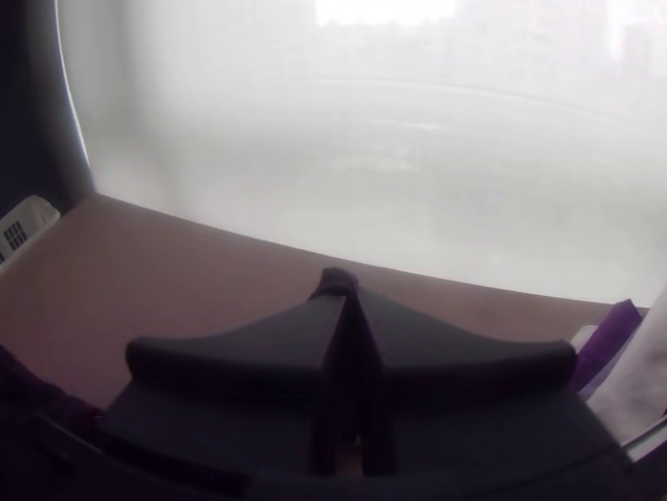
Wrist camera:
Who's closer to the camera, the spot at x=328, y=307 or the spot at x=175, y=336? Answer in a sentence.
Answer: Of the two, the spot at x=328, y=307 and the spot at x=175, y=336, the one nearest the camera is the spot at x=328, y=307.
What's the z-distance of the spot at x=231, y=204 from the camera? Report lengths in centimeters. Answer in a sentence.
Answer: The distance from the camera to the spot at x=231, y=204 is 64.9 cm.
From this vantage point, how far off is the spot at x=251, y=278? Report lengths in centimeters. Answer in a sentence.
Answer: The range from the camera to the spot at x=251, y=278 is 40.2 cm.
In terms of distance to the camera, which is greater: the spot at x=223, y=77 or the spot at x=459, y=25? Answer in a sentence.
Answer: Between the spot at x=223, y=77 and the spot at x=459, y=25, the one lying at greater depth is the spot at x=223, y=77.
